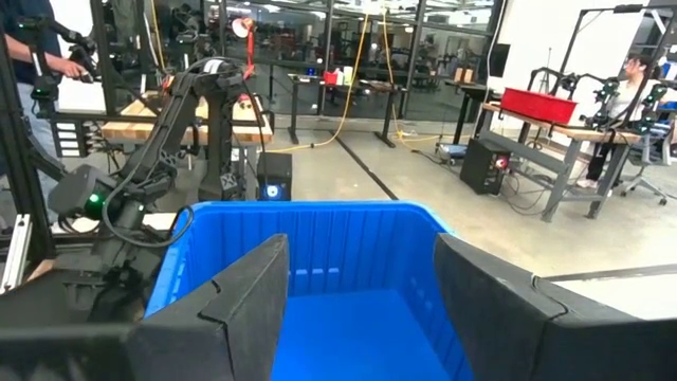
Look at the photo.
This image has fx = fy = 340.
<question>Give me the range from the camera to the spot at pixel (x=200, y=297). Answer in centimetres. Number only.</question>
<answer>6.6</answer>
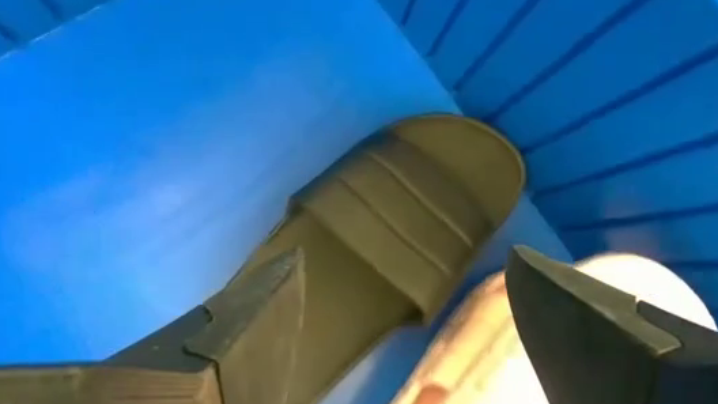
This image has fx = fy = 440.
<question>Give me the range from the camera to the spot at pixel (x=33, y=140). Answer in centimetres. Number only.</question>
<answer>27.8</answer>
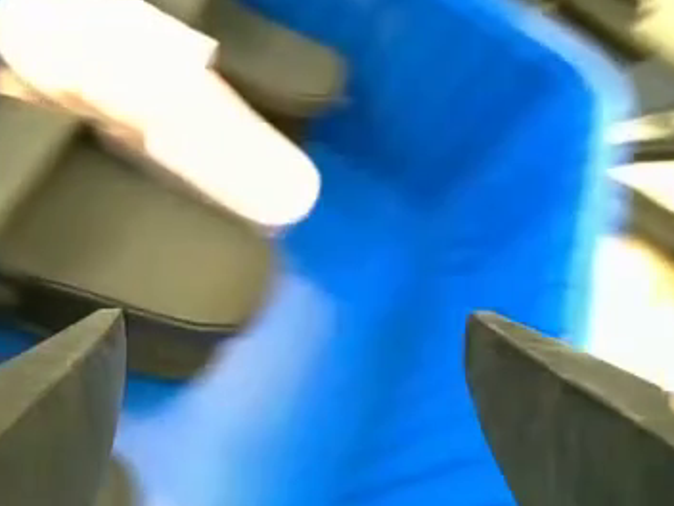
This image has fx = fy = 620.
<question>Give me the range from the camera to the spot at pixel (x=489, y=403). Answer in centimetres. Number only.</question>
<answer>10.2</answer>
